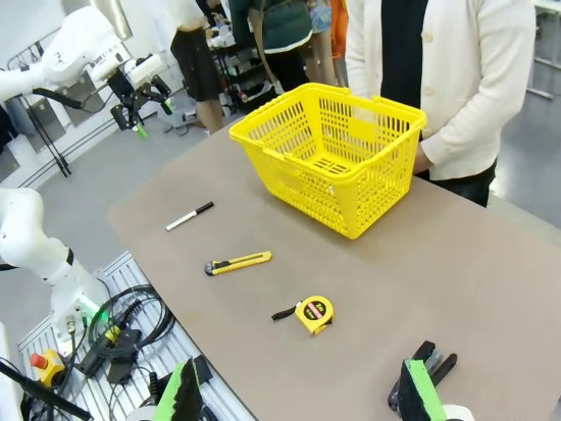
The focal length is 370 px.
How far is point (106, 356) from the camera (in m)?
0.81
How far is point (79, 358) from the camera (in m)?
0.84
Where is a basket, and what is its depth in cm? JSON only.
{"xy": [330, 153], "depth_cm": 91.8}
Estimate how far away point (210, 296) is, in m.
0.72
